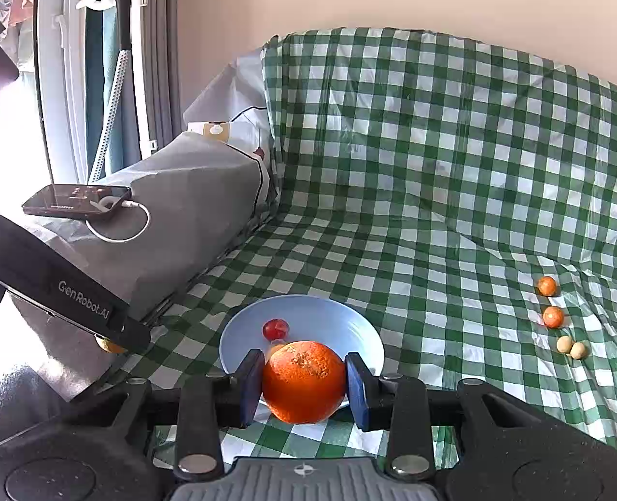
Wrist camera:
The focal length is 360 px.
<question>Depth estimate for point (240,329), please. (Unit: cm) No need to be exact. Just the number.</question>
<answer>44</answer>
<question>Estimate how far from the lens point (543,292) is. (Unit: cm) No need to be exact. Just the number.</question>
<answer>56</answer>
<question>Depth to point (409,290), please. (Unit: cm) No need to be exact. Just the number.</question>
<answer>56</answer>
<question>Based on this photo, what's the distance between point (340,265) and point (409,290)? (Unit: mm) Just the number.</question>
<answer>126</answer>
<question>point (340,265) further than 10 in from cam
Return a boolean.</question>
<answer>true</answer>
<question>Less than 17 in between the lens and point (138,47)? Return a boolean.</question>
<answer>false</answer>
